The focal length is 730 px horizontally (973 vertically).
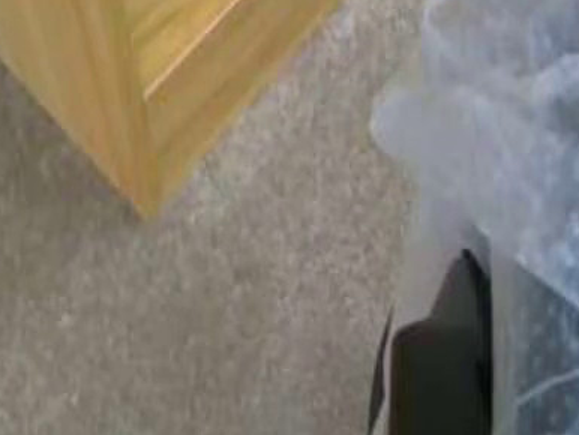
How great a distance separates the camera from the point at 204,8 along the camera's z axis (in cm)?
46.1

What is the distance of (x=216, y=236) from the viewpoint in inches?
19.99

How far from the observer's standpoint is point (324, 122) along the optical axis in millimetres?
544

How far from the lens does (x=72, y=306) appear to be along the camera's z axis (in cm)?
48.8

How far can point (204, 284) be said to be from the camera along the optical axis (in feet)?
1.624

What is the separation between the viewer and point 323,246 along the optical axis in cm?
50.8

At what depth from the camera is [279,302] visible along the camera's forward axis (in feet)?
1.615

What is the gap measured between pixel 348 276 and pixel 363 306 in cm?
1.9

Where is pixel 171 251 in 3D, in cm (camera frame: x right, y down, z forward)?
(-7.4, 1.8, 50.3)

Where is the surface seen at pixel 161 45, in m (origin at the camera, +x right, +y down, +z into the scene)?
(-0.070, -0.073, 0.449)

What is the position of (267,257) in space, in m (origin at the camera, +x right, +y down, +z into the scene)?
(-0.012, 0.021, 0.504)

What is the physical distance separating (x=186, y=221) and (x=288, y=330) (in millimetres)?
89

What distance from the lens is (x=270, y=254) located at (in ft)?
1.655

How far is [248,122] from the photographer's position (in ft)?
1.773
